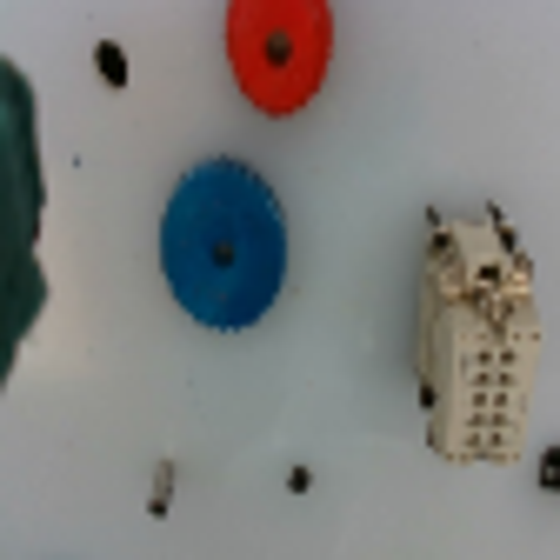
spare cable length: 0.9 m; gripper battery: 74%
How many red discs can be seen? There is one red disc.
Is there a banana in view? No, there isn't.
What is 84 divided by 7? 84 divided by 7 is 12.
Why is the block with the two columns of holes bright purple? The block with the two columns of holes isn't purple; it is cream or beige.
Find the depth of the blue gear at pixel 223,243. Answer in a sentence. The blue gear at pixel 223,243 sits 0.328 m from the camera.
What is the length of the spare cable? The spare cable is 0.9 m long.
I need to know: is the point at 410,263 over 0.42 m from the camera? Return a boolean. false
